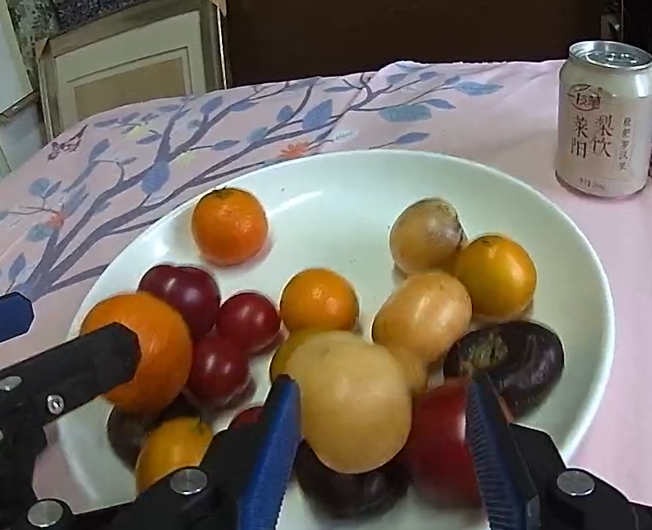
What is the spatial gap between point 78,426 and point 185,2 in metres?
1.112

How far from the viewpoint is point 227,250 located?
0.278m

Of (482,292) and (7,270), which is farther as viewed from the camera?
(7,270)

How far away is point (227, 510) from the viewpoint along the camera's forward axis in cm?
7.6

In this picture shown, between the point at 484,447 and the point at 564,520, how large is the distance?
0.029m

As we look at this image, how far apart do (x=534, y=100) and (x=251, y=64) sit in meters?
0.861

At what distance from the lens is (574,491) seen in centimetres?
6.8

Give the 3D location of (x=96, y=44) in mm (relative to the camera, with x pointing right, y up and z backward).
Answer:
(-635, 582, -1145)

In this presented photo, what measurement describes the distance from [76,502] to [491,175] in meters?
0.277

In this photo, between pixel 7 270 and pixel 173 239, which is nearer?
pixel 173 239

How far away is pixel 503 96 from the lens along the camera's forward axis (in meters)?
0.406

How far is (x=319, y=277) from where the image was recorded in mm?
218

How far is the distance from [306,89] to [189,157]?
0.142 metres

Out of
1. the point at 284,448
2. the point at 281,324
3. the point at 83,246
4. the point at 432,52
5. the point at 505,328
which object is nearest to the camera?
the point at 284,448

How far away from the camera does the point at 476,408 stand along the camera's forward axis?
10.5 centimetres

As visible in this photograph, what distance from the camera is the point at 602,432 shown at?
0.170 metres

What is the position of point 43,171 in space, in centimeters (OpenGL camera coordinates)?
(-34.0, 10.9, -51.8)

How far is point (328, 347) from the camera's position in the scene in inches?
6.17

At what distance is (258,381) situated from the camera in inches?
8.73

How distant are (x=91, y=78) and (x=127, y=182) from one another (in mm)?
1000

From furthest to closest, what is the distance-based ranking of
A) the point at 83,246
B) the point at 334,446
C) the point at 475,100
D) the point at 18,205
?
the point at 18,205 → the point at 475,100 → the point at 83,246 → the point at 334,446

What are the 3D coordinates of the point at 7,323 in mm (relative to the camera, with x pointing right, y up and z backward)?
(-142, -25, -186)

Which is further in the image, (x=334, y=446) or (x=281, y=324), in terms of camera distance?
(x=281, y=324)
